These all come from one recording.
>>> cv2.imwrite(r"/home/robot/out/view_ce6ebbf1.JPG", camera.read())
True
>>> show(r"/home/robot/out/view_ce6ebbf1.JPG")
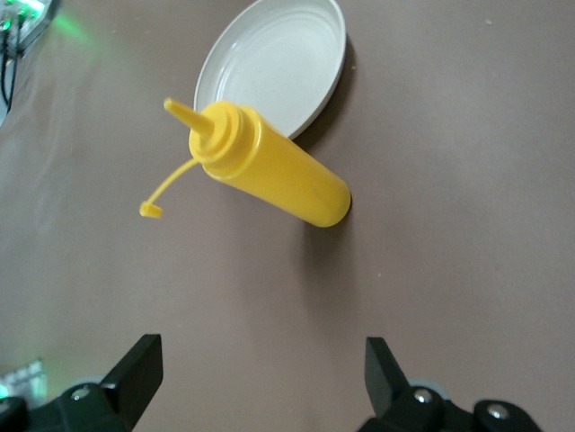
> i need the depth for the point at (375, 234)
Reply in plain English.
The point at (375, 234) sits about 282 mm away.
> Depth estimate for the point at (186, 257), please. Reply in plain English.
It's 395 mm away.
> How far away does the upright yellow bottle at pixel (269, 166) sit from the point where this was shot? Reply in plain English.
It's about 208 mm away.
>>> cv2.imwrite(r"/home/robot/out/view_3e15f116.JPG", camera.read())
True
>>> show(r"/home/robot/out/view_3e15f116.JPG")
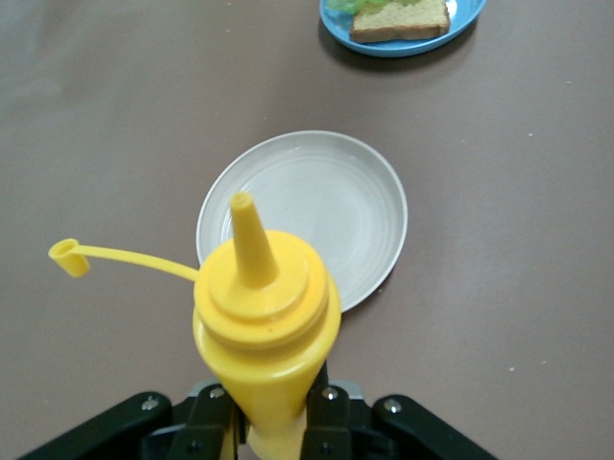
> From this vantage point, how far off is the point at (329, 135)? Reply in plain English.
377 mm from the camera.
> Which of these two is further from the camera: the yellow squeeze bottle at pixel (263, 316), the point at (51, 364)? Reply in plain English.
The point at (51, 364) is farther.
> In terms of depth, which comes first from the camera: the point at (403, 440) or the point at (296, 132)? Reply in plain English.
Looks like the point at (403, 440).
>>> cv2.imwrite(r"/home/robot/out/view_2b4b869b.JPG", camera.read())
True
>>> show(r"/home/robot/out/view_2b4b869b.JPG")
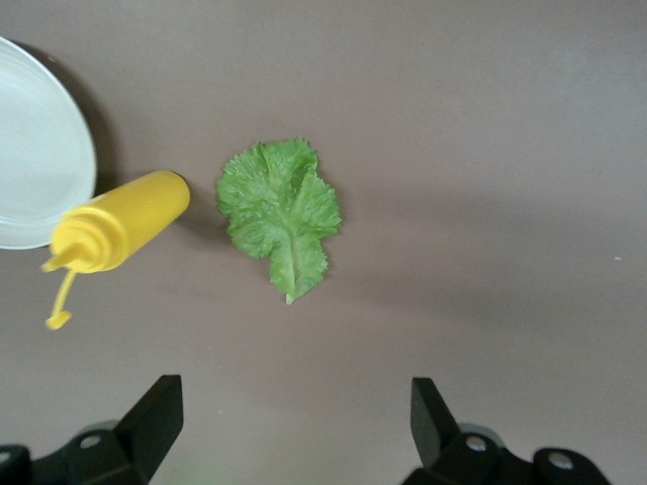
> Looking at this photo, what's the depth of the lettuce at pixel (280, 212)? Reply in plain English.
379 mm, roughly.
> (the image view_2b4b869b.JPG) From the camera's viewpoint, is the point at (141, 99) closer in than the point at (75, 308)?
Yes.
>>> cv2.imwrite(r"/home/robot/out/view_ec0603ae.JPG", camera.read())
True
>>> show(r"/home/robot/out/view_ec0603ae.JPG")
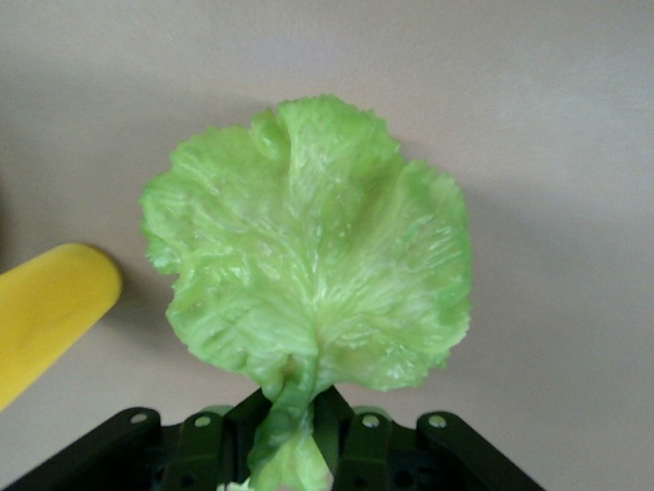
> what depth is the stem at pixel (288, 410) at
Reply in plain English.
I'd estimate 131 mm.
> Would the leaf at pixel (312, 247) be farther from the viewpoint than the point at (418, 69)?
No.
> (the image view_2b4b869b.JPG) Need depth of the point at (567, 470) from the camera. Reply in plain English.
The point at (567, 470) sits about 92 mm away.
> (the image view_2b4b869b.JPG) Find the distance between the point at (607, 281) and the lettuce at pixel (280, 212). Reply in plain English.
I get 356 mm.
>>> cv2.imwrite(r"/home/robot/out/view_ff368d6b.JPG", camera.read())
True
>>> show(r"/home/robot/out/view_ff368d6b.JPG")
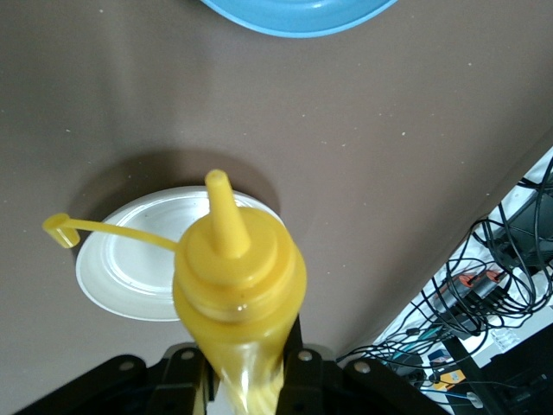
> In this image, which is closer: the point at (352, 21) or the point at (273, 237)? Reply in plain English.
I'd say the point at (273, 237).
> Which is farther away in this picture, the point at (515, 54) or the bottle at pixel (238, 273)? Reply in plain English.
It would be the point at (515, 54).
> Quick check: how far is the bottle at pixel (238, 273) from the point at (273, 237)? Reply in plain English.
Around 16 mm.
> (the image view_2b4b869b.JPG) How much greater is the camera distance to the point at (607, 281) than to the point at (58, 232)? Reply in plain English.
Roughly 170 mm.
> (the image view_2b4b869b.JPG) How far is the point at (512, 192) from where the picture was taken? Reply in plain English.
I'd say 385 mm.
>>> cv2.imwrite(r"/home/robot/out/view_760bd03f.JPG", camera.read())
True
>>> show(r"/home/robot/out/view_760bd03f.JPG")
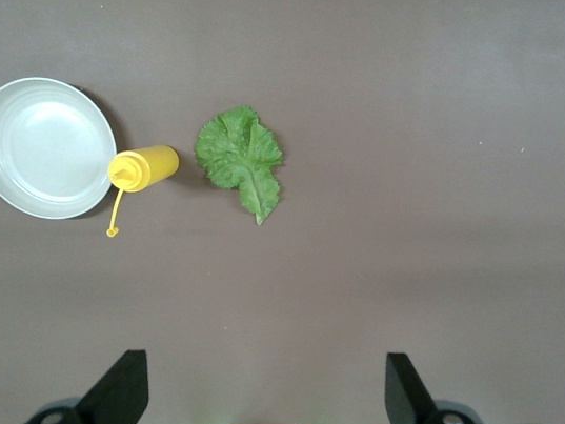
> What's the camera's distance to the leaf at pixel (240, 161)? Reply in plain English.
588 mm from the camera.
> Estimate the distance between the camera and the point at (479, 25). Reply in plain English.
Depth: 555 mm.
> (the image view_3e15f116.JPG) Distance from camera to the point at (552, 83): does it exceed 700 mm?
No.
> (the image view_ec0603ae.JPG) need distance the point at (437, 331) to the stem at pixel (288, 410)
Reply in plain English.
58 mm or so.
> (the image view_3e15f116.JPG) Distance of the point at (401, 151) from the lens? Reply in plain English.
Somewhere near 380 mm.
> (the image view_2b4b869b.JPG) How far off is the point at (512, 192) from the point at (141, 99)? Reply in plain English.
Around 366 mm.
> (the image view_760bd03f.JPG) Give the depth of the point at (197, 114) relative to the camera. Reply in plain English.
About 592 mm from the camera.
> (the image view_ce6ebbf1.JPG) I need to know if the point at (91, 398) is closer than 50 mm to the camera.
No.
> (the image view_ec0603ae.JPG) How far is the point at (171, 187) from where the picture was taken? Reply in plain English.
Roughly 132 mm.
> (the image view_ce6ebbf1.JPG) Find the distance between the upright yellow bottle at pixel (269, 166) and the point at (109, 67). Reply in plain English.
Estimated: 576 mm.
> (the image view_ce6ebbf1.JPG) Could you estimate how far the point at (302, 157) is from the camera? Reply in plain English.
I'd estimate 238 mm.
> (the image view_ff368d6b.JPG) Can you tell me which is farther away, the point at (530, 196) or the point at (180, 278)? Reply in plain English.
The point at (530, 196) is further away.
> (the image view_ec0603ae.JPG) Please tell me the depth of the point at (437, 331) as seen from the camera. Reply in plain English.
The depth is 138 mm.
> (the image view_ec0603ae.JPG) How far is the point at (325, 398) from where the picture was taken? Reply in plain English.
Looks like 131 mm.
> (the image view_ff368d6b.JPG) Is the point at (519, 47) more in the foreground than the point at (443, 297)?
Yes.
